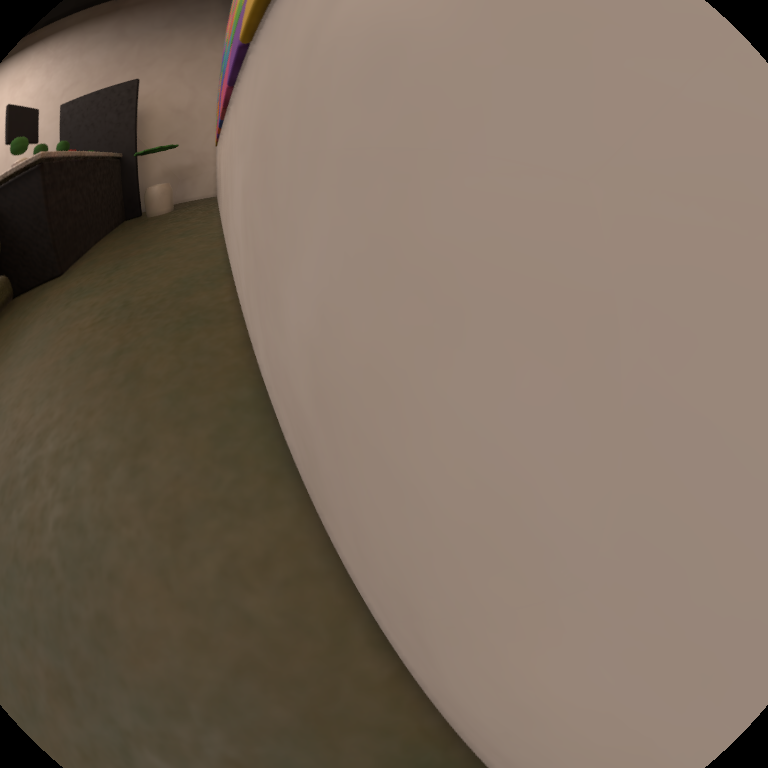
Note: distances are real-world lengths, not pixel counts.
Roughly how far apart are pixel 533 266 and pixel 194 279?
1.353 meters

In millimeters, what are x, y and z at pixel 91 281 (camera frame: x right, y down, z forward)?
(-1611, -564, 1031)

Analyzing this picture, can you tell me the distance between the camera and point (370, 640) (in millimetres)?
302

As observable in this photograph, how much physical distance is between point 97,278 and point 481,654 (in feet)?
6.654

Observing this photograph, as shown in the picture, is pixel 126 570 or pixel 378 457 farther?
pixel 126 570

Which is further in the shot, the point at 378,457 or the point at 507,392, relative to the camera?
the point at 378,457

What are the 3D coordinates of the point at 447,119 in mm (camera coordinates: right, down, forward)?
(16, -65, 53)

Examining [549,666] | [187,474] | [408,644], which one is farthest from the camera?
[187,474]

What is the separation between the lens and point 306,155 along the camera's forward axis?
0.133 metres

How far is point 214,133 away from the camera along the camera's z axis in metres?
2.647

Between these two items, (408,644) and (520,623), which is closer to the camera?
(520,623)

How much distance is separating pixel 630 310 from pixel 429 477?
0.288 ft

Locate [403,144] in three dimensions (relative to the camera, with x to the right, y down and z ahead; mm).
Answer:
(6, -71, 69)

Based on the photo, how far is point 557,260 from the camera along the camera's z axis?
4.6 cm

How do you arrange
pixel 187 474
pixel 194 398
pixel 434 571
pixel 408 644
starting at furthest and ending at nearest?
pixel 194 398 → pixel 187 474 → pixel 408 644 → pixel 434 571

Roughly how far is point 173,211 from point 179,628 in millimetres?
3908

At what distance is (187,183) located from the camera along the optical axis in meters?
2.932

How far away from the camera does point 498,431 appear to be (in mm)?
71

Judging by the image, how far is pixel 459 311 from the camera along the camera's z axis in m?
0.073

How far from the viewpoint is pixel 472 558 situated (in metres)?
0.094

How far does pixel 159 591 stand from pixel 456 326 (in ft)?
1.712

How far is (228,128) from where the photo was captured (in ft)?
2.119

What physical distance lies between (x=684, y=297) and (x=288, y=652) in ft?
1.548
